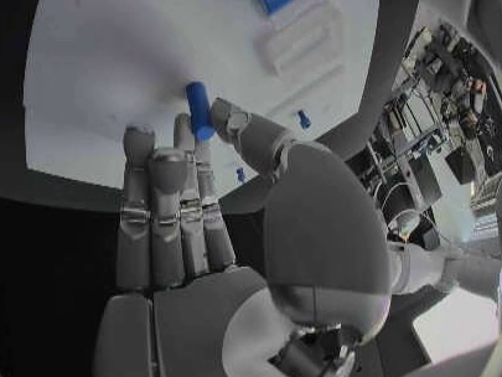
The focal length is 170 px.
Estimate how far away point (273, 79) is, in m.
0.16
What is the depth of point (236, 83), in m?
0.15
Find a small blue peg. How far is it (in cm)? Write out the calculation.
Position in the image: (198, 110)
Opposite edges: (194, 81), (204, 139)
Apparent size = sqrt((204 - 194)^2 + (139 - 81)^2) = 59 px
Actual size: about 4.2 cm
Distance = focal length * actual size / apparent size = 170 * 4.2 / 59 = 12.1 cm
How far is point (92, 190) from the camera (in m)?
0.20
